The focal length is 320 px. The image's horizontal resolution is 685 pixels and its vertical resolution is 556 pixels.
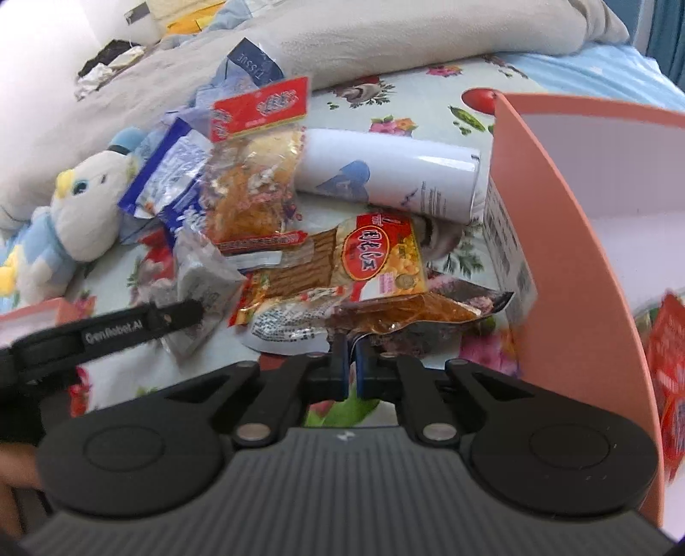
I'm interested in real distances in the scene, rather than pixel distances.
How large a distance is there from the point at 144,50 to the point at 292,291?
73.17 inches

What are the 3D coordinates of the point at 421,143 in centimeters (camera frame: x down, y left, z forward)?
(-8.8, -5.3, 21.5)

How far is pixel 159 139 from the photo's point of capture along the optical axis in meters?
0.282

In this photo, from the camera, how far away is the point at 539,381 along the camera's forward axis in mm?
135

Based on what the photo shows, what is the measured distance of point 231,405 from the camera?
0.068m

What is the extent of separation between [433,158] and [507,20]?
15.53 inches

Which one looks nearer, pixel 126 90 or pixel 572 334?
pixel 572 334

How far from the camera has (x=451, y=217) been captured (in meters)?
0.221

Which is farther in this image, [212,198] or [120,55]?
[120,55]

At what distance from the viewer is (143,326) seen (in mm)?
136

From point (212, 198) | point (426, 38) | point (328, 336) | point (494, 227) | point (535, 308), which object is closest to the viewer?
point (535, 308)

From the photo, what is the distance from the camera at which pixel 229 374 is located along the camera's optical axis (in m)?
0.082

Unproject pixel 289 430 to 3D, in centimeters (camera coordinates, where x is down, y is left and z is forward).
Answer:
(3.3, 1.2, 5.6)

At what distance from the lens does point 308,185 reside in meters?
0.253

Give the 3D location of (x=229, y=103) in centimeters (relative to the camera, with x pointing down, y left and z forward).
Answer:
(-15.4, 11.3, 26.3)

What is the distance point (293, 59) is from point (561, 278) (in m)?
0.406

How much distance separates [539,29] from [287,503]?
63.1 centimetres

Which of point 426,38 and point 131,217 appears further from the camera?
point 426,38

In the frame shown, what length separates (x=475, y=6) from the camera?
35.0cm

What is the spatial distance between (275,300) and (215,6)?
1.632 meters

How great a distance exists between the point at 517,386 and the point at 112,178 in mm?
381

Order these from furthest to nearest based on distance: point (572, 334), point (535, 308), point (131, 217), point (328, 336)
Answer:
point (131, 217) > point (328, 336) > point (535, 308) > point (572, 334)

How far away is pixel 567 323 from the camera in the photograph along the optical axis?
104mm
